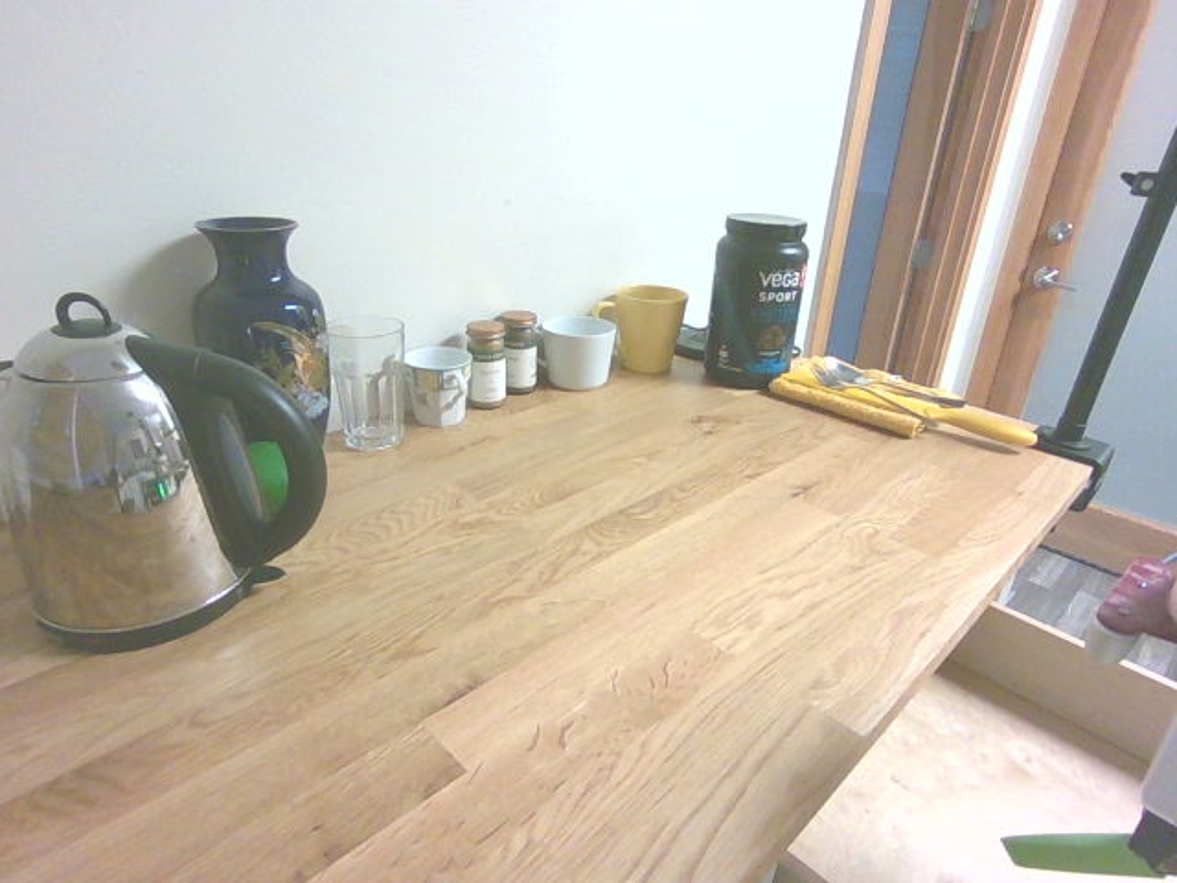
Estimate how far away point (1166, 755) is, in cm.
37.0
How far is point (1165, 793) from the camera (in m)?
0.37
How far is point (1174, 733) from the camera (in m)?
0.37
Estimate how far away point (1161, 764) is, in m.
0.37
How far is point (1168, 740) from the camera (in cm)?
37.0
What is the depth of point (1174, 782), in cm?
36.9
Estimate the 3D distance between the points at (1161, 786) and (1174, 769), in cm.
1.2
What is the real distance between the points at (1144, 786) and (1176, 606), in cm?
10.6
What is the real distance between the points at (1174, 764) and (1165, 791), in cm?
1.7
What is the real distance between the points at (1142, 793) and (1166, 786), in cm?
1.4
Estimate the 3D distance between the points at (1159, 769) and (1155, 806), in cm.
2.2
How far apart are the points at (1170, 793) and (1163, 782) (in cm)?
0.6
